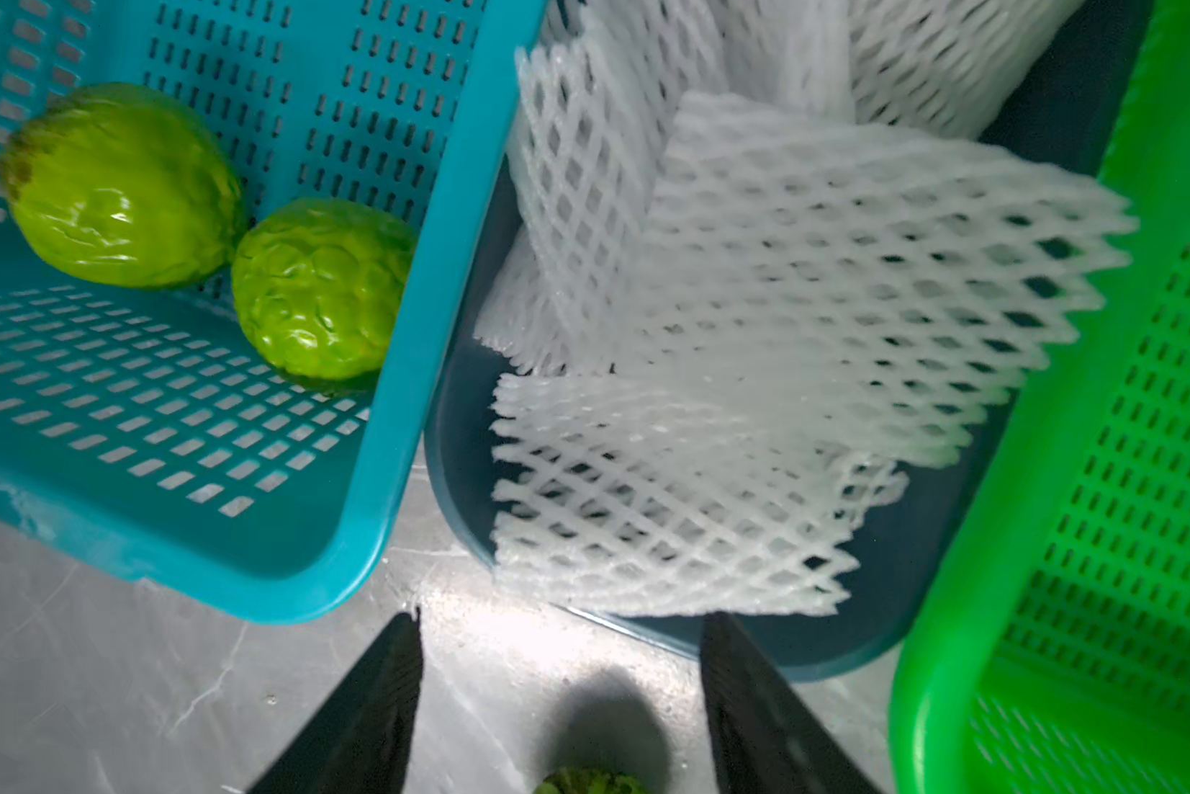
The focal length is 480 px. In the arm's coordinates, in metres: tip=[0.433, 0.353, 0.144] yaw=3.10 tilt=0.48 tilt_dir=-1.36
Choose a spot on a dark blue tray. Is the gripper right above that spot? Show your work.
Dark blue tray: at (1103, 39)
Where the gripper would land: (567, 564)
Gap right in the picture ≈ 0.136 m
Gap up in the picture ≈ 0.128 m
Picture right, in the arm's axes = (cos(yaw), sin(yaw)) = (cos(3.10), sin(3.10)) = (-0.999, 0.042)
Picture up, in the arm's axes = (-sin(yaw), cos(yaw)) = (-0.042, -0.999)
Move = gap right × picture right + gap up × picture up = 0.136 × (-0.999, 0.042) + 0.128 × (-0.042, -0.999) = (-0.141, -0.122) m
Goal = tip + move = (0.433, 0.353) + (-0.141, -0.122) = (0.292, 0.231) m
Distance to move = √((-0.141)² + (-0.122)²) = 0.186 m
Lined up (within 0.02 m)? 0.186 ≥ 0.02, so no
